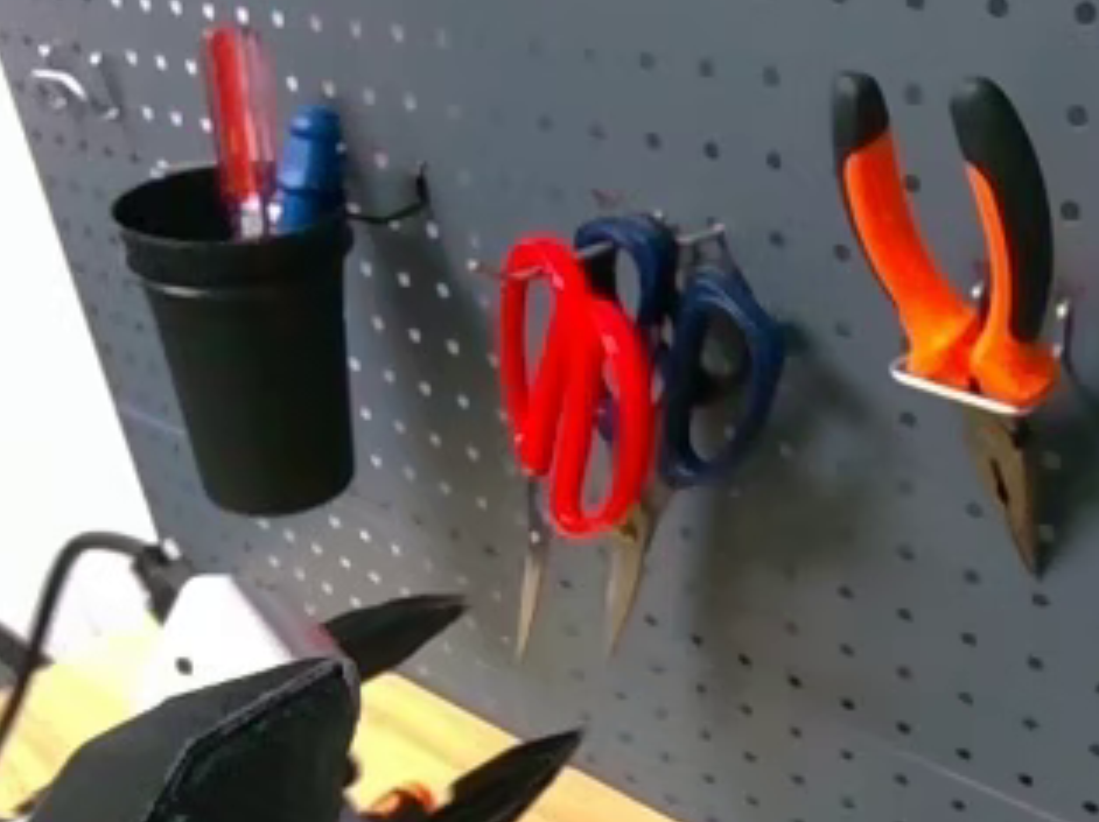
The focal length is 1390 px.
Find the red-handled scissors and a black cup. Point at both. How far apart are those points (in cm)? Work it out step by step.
Red-handled scissors: pixel (589, 397), depth ≈ 41.6 cm
Black cup: pixel (246, 313), depth ≈ 47.5 cm
Gap in the image plane ≈ 12.9 cm
Depth gap = 47.5 − 41.6 = 5.9 cm
Total distance = √(gap in the image plane² + depth gap²) = √(12.9² + 5.9²) = 14.2 cm
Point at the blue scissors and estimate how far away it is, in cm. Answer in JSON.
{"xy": [712, 379], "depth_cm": 44.4}
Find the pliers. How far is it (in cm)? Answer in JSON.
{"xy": [978, 355], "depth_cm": 35.5}
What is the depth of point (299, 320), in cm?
48.4
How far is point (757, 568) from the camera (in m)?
0.52
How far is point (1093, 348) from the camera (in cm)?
37.3
